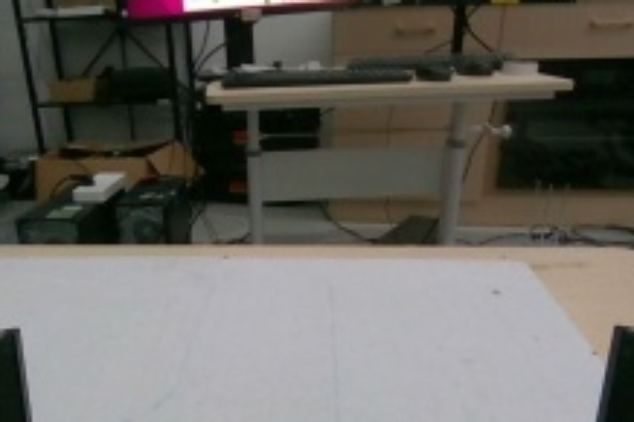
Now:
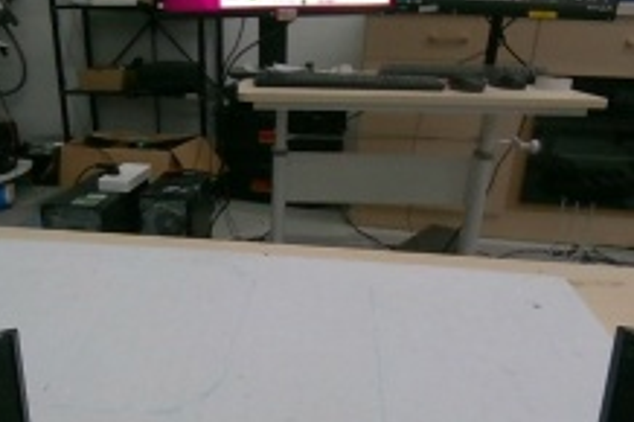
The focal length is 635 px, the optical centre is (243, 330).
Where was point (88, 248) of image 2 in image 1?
[47, 262]
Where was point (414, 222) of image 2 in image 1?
[393, 214]
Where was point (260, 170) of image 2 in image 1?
[236, 171]
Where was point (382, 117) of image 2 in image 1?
[355, 112]
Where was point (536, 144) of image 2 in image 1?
[507, 129]
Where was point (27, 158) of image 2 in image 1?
[3, 174]
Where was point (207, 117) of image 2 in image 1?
[181, 122]
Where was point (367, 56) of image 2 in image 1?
[336, 52]
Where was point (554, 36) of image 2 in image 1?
[519, 21]
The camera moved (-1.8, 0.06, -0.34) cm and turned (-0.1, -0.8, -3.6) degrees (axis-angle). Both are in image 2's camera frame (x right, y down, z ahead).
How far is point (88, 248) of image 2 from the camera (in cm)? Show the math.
Match in image 1: (47, 262)
Lens distortion: small
With the camera's turn undone = (47, 262) rotated by (0.1, 0.8, 3.6) degrees = (61, 249)
Parallax in x = 61 − 88 = -27 px
Pixels from centre = 61 − 243 = -182 px
Depth = (focal length × move right − pixels from centre × move ahead) / parallax = (635 × (-1.8) − (-182) × (-0.34)) / (-27) = (-1143 − 61.88) / (-27) = -1204.88 / (-27) = 44.6 cm
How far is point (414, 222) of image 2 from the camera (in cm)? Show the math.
Match in image 1: (393, 214)
Lens distortion: small
With the camera's turn undone = (393, 214) rotated by (0.1, 0.8, 3.6) degrees = (409, 222)
Parallax in x = 409 − 414 = -5 px, too small to triangulate
Depth ≈ 263.9 cm
